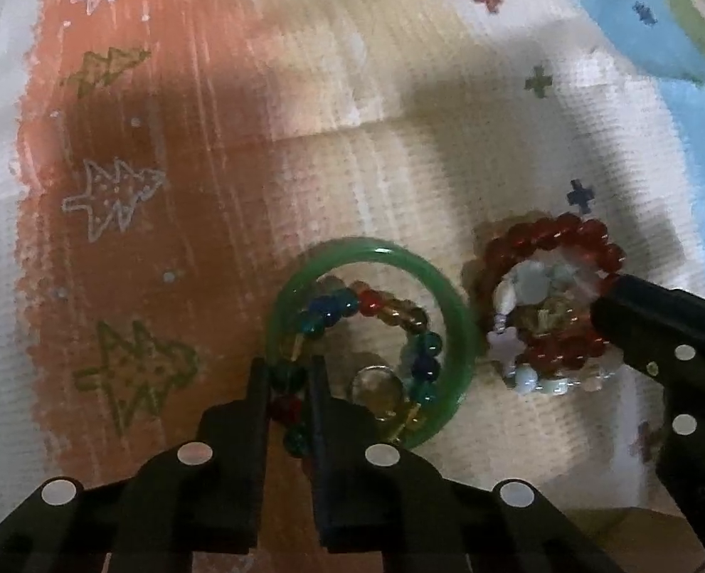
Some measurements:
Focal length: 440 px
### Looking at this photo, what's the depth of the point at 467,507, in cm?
Its depth is about 7.4 cm.

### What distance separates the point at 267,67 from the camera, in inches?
That's 6.3 in.

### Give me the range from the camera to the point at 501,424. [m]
Estimated at 0.149 m.

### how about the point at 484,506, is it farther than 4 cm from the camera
Yes.

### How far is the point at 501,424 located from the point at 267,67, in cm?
Close to 16.6 cm.

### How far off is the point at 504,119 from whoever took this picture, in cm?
That's 17.2 cm.

